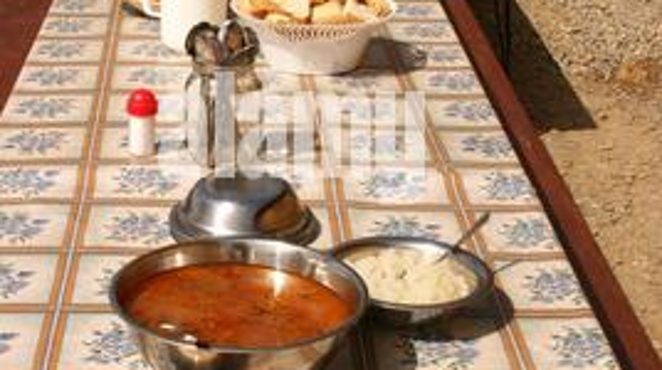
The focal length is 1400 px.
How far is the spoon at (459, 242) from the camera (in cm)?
254.9
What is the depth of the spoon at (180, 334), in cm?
199.3
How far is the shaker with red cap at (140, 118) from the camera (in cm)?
299.8
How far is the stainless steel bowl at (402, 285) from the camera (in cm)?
235.1
